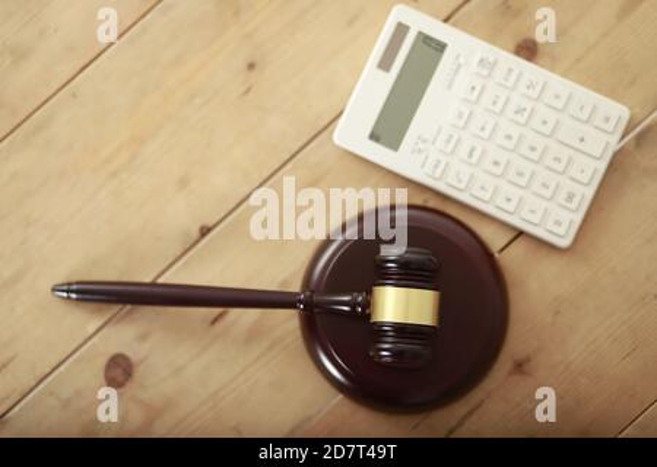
Query: Depth estimate for the gavel at [383, 304], please.
Result: 72.8 cm
Query: Looking at this photo, what's the depth of the calculator at [482, 126]?
Result: 78.2 cm
Query: What is the distance between the camera and the calculator keypad at [521, 146]?
Result: 78.3 cm
